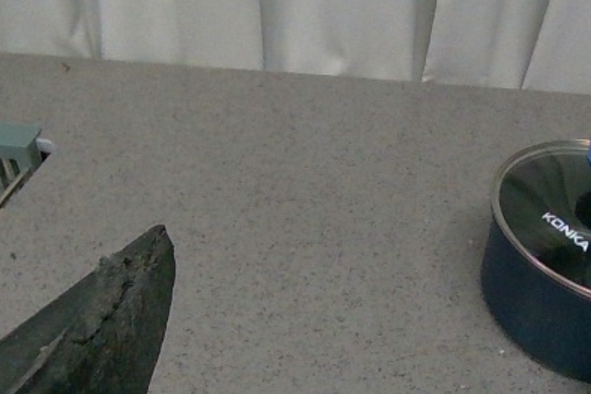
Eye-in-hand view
Determine how far the end effector tips are from the pot. A rough figure will do. Not visible? Then just say "can't see it".
About 12in.
